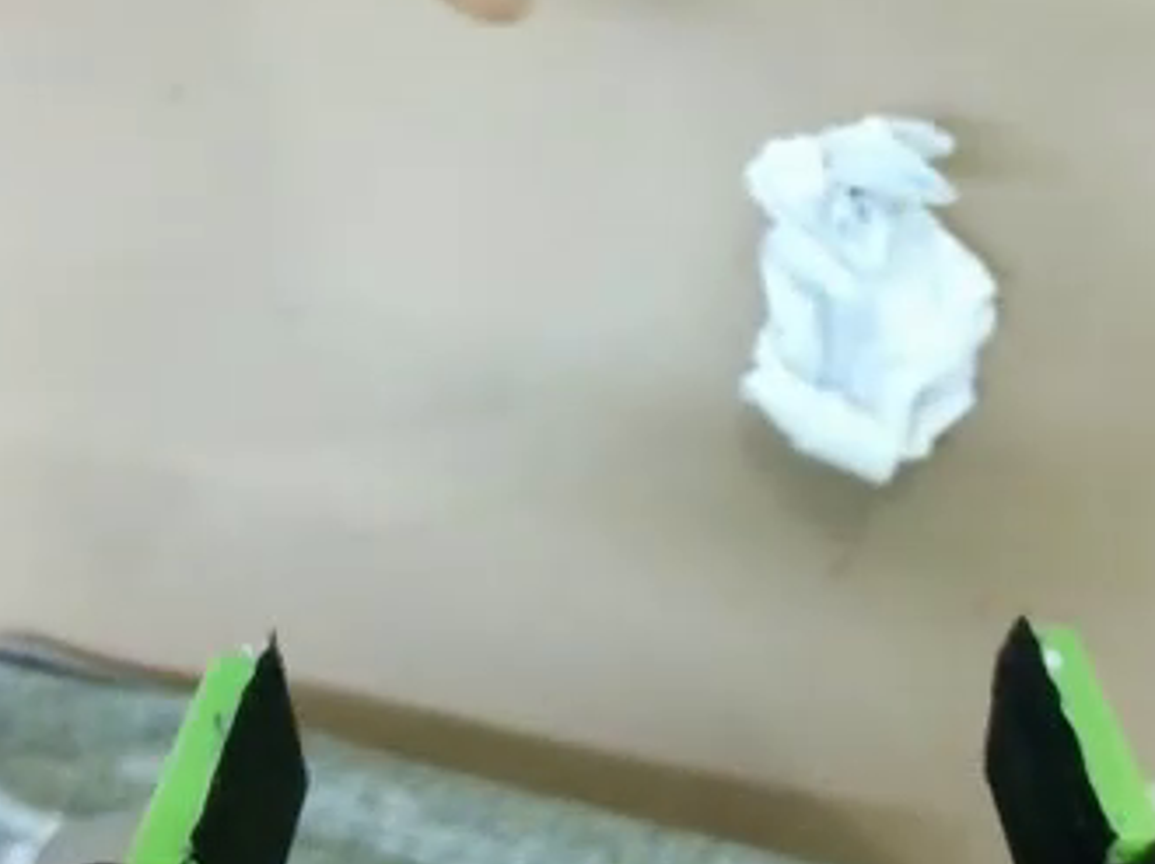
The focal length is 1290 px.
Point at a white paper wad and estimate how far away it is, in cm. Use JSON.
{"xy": [866, 299], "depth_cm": 25.6}
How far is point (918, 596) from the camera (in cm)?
27.4
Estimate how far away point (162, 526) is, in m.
0.320
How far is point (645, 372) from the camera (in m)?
0.285
